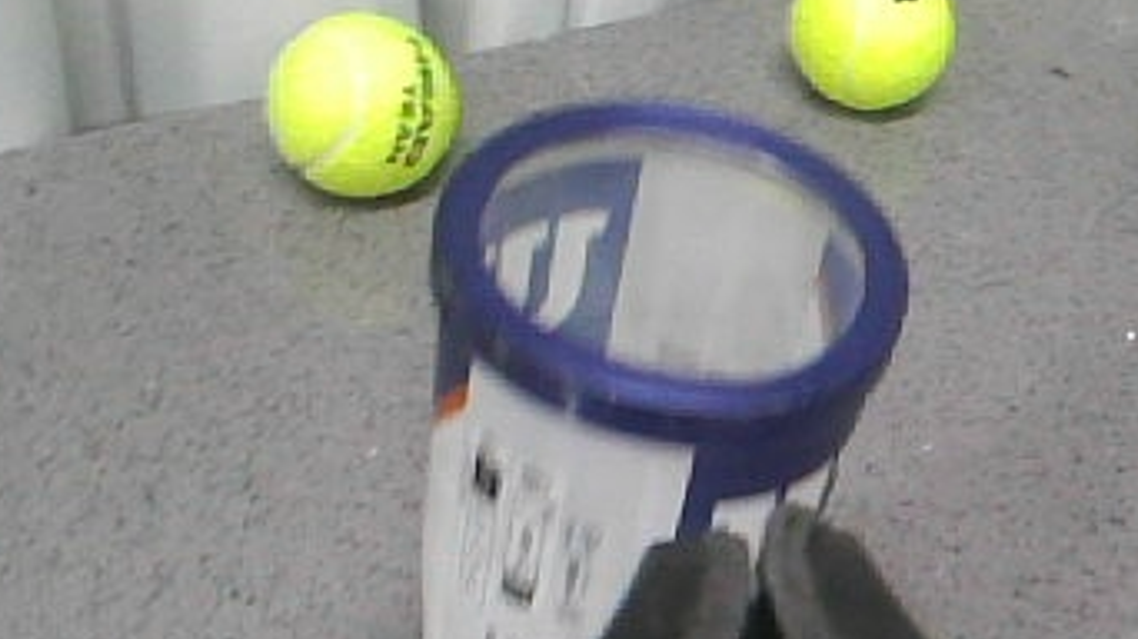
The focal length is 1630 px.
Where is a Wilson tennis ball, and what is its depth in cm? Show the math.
Location: (361, 91)
Edges: (267, 106), (460, 106)
Apparent size = 460 - 267 = 193 px
Physical size ~ 6.6 cm
Depth = focal length * physical size / apparent size = 1630 * 6.6 / 193 = 55.7 cm
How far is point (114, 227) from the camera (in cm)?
57.2
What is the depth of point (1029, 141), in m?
0.678
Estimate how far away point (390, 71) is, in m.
0.563
